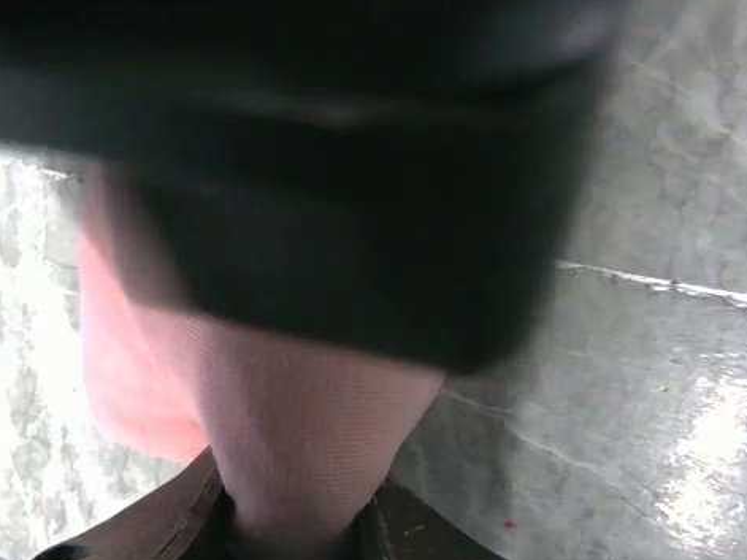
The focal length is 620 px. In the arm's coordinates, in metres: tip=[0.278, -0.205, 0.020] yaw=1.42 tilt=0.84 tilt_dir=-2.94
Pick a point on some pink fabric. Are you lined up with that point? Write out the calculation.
Pink fabric: at (317, 446)
Going straight down, the gripper lands at: (314, 437)
Error right in the image ≈ 0.023 m
Error up in the image ≈ 0.011 m
Image right, in the arm's axes = (cos(yaw), sin(yaw)) = (cos(1.42), sin(1.42)) = (0.150, 0.989)
Image up, in the arm's axes = (-sin(yaw), cos(yaw)) = (-0.989, 0.150)
Move = error right · image right + error up · image up = 0.023 · (0.150, 0.989) + 0.011 · (-0.989, 0.150) = (-0.007, 0.024) m
New position = tip + move = (0.278, -0.205) + (-0.007, 0.024) = (0.271, -0.181) m
Length of the move = √((-0.007)² + 0.024²) = 0.025 m
Lined up (within 0.02 m)? 0.025 ≥ 0.02, so no
